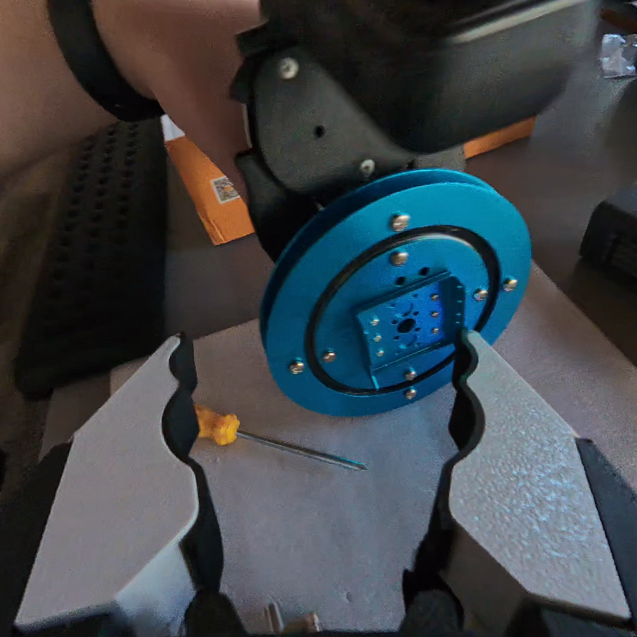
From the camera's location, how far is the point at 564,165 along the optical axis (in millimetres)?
347

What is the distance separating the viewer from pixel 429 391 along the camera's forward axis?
0.695 ft

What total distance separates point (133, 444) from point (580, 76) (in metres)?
0.519

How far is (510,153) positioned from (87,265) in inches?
13.77

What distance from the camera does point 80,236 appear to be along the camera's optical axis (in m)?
0.370

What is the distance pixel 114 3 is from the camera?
202mm

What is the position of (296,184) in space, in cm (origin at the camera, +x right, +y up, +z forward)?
(-0.7, 4.6, 16.2)

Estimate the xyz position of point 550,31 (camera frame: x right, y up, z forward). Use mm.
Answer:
(41, 49, 81)

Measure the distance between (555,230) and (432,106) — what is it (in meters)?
0.259

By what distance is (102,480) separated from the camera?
0.077 m

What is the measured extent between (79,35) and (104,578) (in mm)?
227

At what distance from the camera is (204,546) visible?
70mm

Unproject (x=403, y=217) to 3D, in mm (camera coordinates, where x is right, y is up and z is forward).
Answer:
(29, 33, 152)

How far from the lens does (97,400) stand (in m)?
0.272

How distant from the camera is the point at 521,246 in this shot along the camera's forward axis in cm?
17.7

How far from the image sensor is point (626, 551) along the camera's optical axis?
6.2 centimetres
